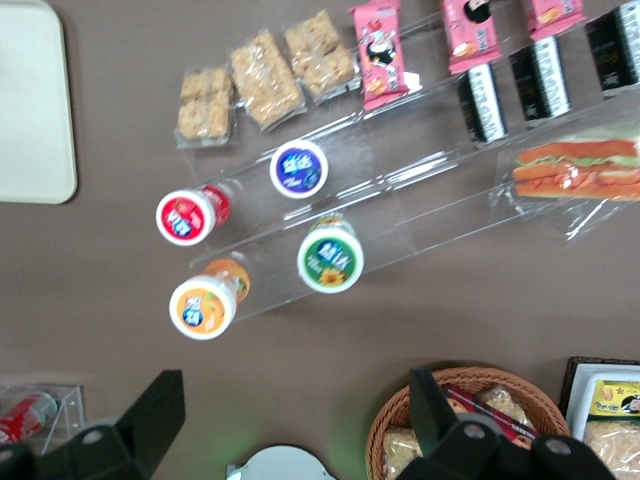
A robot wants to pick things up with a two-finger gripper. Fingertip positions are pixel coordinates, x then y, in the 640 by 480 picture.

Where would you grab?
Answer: [[274, 192], [329, 146]]

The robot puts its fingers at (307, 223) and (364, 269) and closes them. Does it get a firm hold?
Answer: Yes

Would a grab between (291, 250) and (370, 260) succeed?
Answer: Yes

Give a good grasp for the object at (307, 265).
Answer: [[289, 248], [373, 257]]

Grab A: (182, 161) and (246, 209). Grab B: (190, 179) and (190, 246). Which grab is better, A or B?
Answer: B

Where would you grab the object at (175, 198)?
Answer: [[180, 181], [208, 247]]

